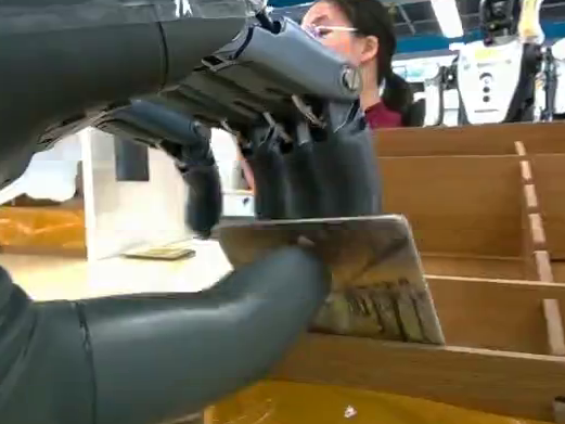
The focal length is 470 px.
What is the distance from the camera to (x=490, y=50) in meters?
1.792

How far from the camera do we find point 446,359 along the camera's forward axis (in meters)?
0.134

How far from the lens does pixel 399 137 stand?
11.81 inches

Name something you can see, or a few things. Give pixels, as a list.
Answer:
- picture card (364,278)

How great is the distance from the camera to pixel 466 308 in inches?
6.36

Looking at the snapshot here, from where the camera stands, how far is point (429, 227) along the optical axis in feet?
0.905

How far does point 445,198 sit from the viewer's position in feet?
0.882

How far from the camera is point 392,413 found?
14.3cm

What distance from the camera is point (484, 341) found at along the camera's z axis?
16.2 cm

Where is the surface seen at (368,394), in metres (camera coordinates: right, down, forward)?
(0.027, 0.058, 0.146)
